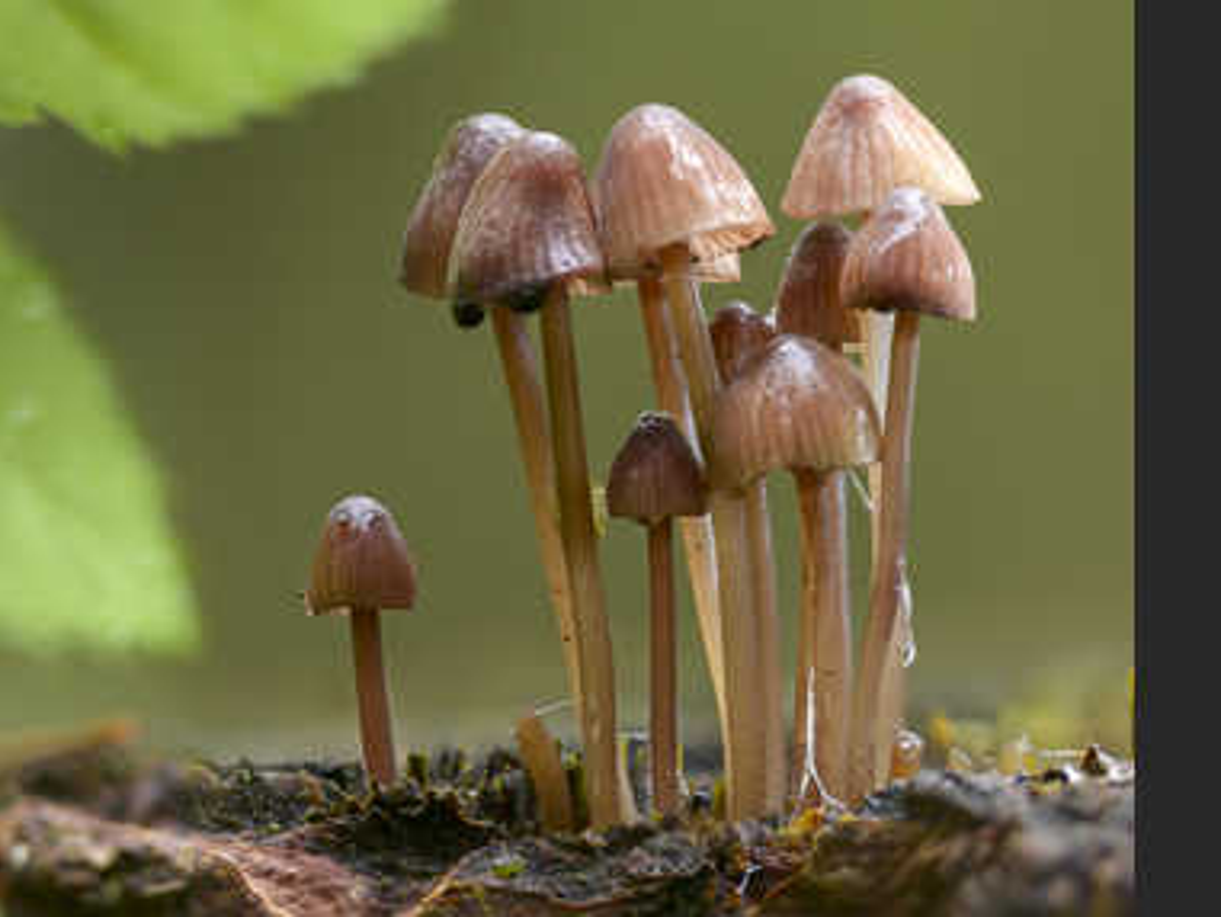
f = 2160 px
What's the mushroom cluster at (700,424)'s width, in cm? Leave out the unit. 7.0
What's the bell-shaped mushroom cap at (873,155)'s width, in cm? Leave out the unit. 1.9
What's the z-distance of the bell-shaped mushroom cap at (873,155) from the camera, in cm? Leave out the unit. 25.6
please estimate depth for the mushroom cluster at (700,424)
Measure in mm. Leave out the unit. 261
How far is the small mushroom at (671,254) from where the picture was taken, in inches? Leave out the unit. 10.1
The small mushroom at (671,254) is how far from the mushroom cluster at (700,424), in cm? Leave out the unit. 2.1
